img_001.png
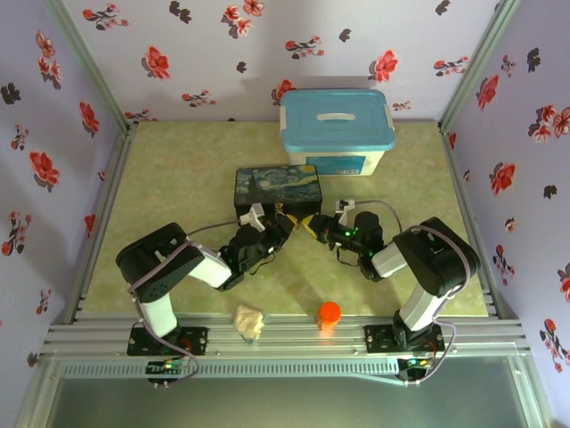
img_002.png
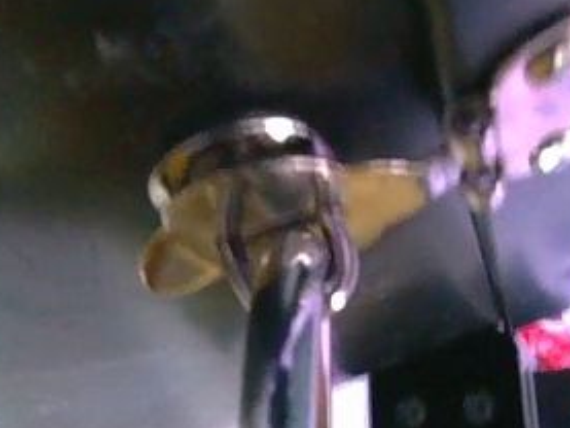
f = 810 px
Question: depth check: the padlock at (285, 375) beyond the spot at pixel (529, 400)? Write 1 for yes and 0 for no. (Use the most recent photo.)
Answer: 0

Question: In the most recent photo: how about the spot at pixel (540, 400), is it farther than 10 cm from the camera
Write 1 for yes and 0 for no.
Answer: 1

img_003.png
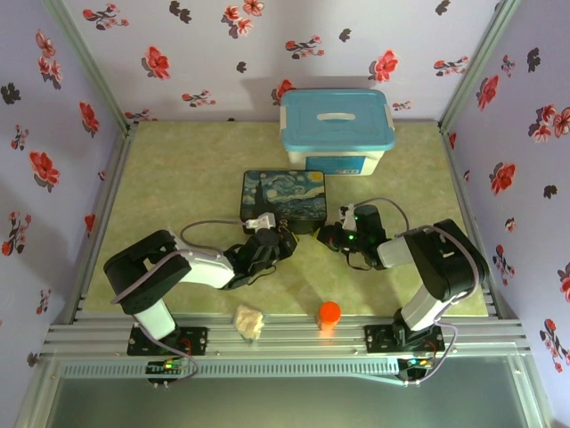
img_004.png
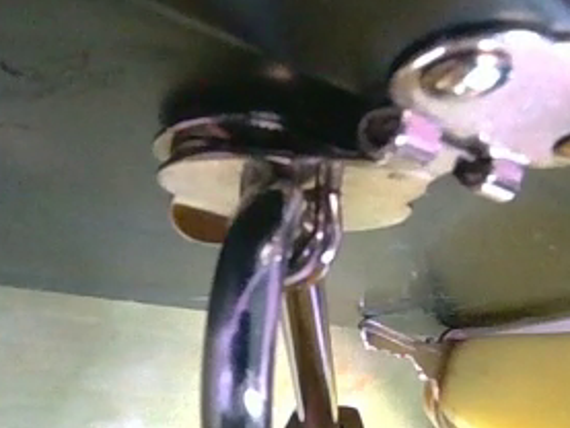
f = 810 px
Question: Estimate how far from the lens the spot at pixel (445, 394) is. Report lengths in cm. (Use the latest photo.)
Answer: 15.4

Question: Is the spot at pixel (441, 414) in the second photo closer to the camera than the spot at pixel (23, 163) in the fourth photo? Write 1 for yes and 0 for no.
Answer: 0

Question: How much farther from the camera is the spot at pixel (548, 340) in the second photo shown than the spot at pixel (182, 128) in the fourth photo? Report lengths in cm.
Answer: 60.5

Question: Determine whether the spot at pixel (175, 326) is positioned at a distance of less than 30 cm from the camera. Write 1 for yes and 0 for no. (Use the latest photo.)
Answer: 1

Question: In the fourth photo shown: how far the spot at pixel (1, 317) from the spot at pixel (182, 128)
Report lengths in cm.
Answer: 6.9

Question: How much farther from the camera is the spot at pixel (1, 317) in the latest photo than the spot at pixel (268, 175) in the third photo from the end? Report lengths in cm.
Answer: 4.9

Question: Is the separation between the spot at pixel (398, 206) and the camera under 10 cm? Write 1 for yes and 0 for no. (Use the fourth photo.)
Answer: 1

